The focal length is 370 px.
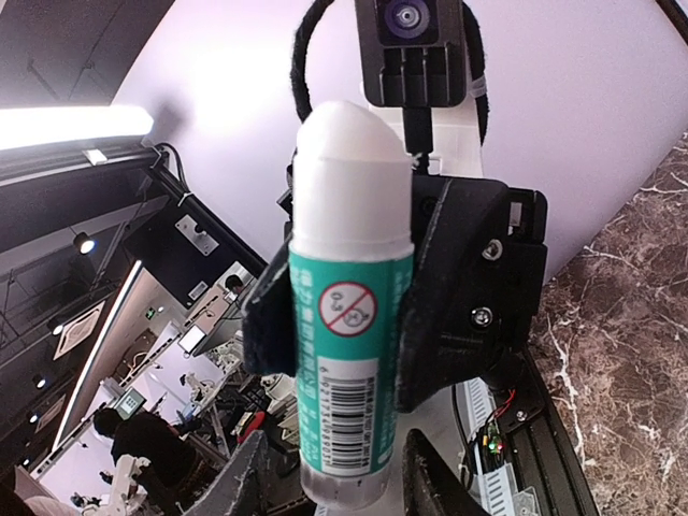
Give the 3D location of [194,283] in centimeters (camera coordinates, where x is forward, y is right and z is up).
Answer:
(81.6, -32.6, -5.8)

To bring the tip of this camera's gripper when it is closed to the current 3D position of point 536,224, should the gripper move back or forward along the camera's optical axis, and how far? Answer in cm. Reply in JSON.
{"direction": "forward", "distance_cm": 2.5}

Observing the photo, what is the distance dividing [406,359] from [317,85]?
63.8 centimetres

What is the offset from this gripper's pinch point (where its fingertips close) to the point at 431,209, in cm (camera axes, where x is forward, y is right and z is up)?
(2.7, 3.2, 6.9)

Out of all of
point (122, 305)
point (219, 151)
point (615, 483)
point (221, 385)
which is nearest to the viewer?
point (615, 483)

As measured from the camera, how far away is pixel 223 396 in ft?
11.240

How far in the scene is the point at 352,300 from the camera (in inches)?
2.39

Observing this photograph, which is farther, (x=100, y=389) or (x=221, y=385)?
(x=221, y=385)

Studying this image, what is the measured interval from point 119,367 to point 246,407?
86.97 inches

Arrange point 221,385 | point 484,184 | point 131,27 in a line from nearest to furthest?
point 484,184, point 131,27, point 221,385

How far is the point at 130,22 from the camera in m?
2.320

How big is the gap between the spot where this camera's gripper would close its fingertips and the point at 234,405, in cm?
372.2

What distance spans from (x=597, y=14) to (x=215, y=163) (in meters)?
0.813

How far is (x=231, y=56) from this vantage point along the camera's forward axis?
61.1 cm

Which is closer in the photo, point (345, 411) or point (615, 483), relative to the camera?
point (345, 411)

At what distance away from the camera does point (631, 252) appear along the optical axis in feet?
1.449

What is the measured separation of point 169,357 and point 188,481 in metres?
1.803

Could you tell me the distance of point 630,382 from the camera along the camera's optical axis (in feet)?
1.015

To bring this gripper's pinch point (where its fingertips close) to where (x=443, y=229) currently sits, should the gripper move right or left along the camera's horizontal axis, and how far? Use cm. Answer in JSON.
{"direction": "right", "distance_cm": 2.5}

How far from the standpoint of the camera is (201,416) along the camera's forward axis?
319.4cm

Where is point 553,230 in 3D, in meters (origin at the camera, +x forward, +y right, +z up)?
(0.602, 0.407, 0.052)

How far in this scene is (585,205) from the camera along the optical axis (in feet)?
1.904

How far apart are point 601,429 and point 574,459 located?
4.4cm

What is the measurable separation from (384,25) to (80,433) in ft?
11.566

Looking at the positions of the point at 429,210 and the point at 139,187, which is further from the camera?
the point at 139,187

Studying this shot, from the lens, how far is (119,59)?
2.565m

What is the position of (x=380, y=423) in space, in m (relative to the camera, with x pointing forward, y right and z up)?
(0.070, 0.009, -0.034)
